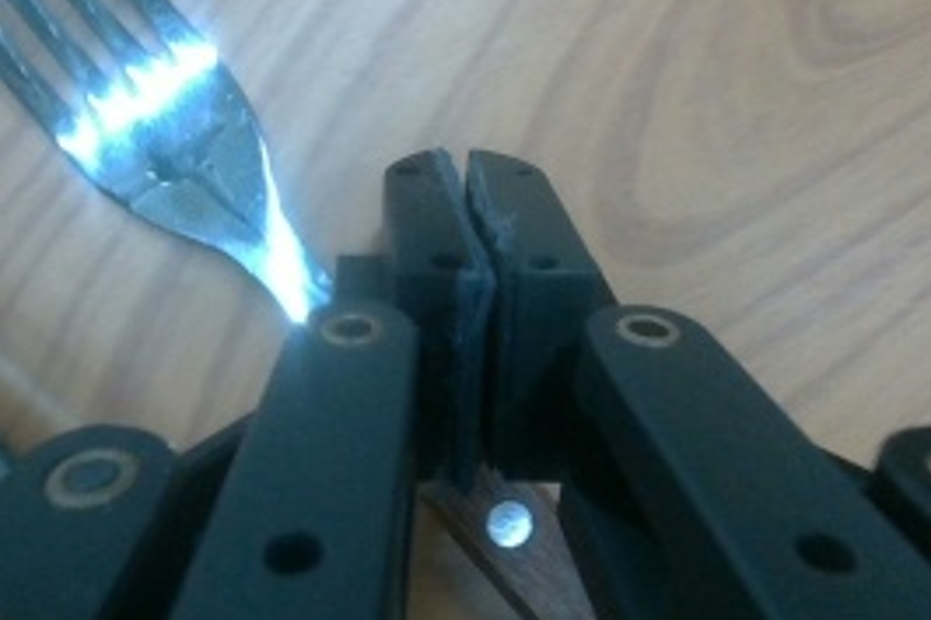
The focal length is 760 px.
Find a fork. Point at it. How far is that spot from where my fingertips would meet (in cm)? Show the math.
Where the fingertips would meet: at (439, 258), depth ≈ 10.8 cm
Fork: at (169, 148), depth ≈ 10.5 cm
Forward = object depth − fingertip depth = 10.5 − 10.8 = -0.3 cm
Right of the fingertips ≈ -3.7 cm
Down from the fingertips ≈ -1.5 cm
Straight-line distance = √(forward² + right² + down²) = √((-0.3)² + (-3.7)² + (-1.5)²) = 4.0 cm
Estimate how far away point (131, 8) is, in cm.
10.5
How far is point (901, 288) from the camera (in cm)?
12.1
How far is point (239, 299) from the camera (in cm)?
10.6
